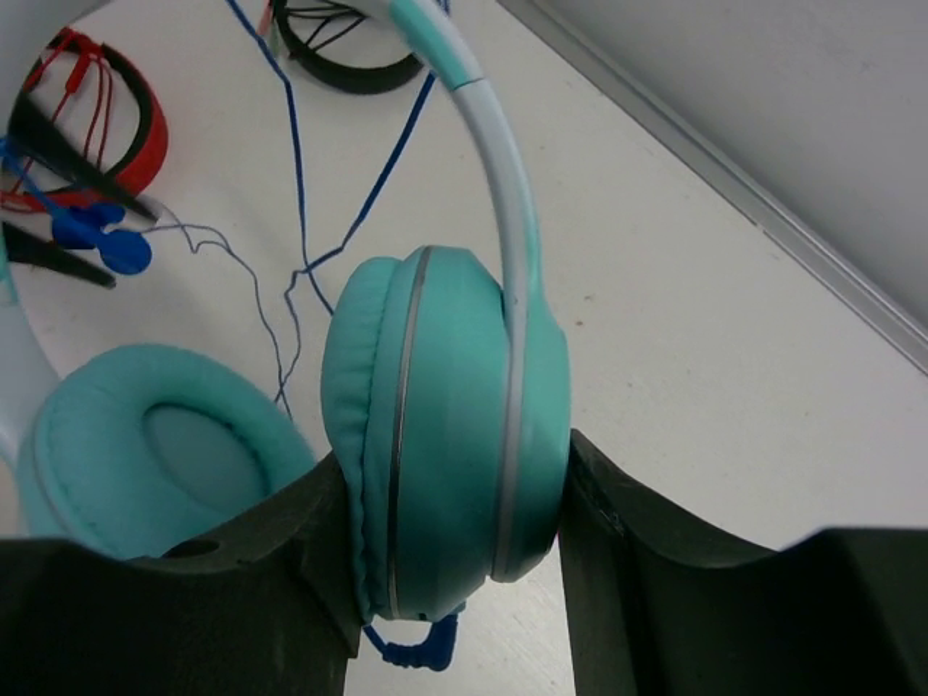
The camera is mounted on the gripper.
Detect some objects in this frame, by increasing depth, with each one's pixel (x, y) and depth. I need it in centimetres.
- red tape roll: [147, 152]; 49.6 cm
- black tape roll: [384, 79]; 54.8 cm

